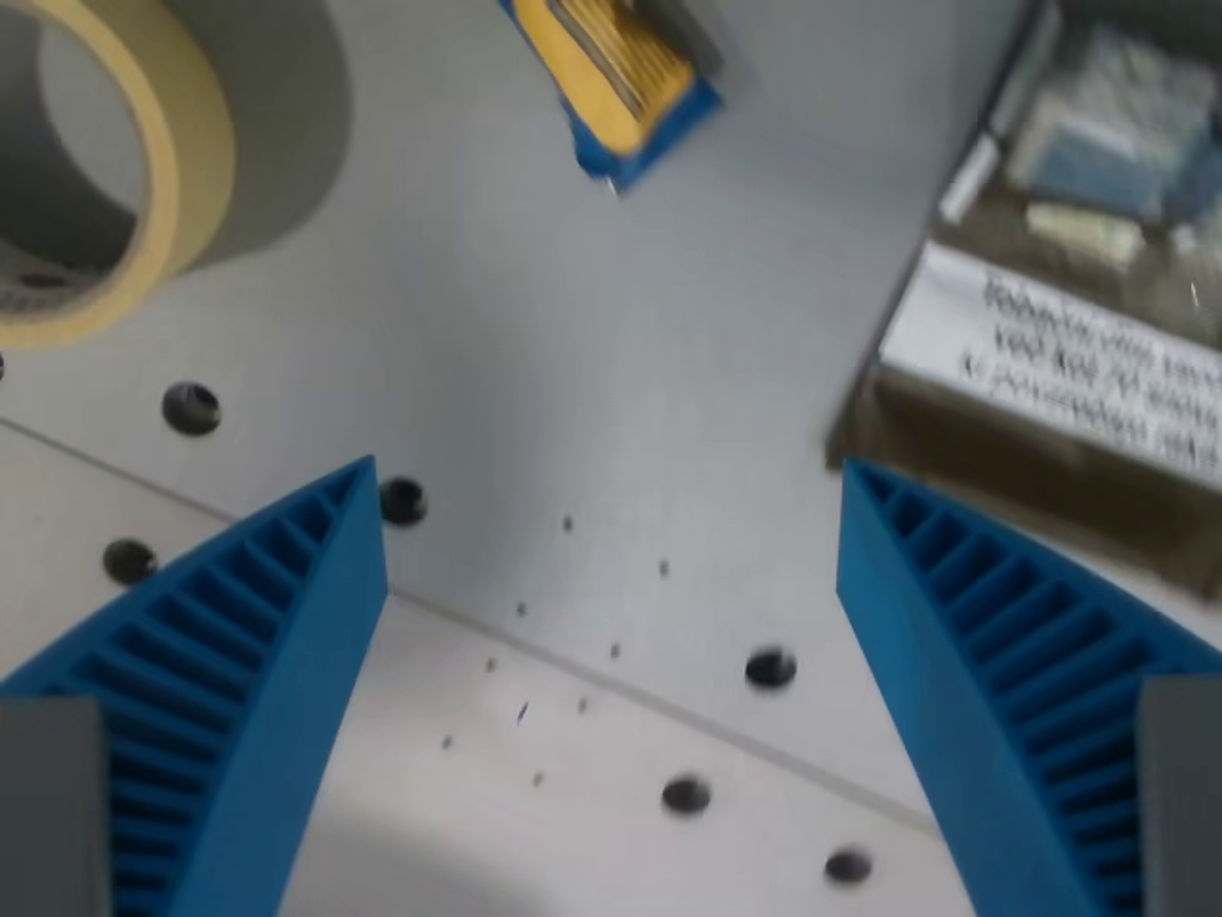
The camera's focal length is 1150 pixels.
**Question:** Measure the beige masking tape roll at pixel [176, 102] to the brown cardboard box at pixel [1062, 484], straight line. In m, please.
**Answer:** 0.281 m or so.

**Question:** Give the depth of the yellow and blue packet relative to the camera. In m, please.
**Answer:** 0.297 m, roughly.

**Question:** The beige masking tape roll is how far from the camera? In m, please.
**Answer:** Maybe 0.291 m.

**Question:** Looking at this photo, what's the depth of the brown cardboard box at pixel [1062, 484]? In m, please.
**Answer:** Depth: 0.370 m.

